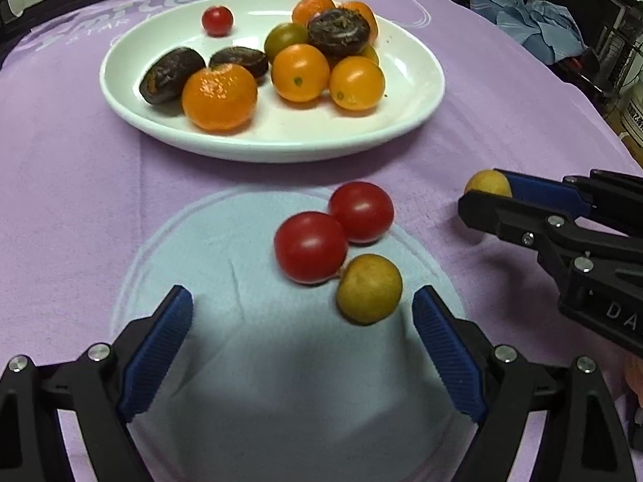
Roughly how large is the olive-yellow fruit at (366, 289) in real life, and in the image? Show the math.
Real span: about 2.5 cm
Edge pixels: (337, 284), (401, 296)
Span in the image = sqrt((401 - 337)^2 + (296 - 284)^2) = 65 px
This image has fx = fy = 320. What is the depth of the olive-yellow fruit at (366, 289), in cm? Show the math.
Distance from the camera = focal length * real span / span in the image = 320 * 2.5 / 65 = 12.3 cm
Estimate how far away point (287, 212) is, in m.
0.155
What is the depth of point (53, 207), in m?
0.142
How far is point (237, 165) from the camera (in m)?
0.171
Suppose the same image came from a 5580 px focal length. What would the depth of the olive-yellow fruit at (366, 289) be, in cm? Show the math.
Distance from the camera = focal length * real span / span in the image = 5580 * 2.5 / 65 = 214.6 cm
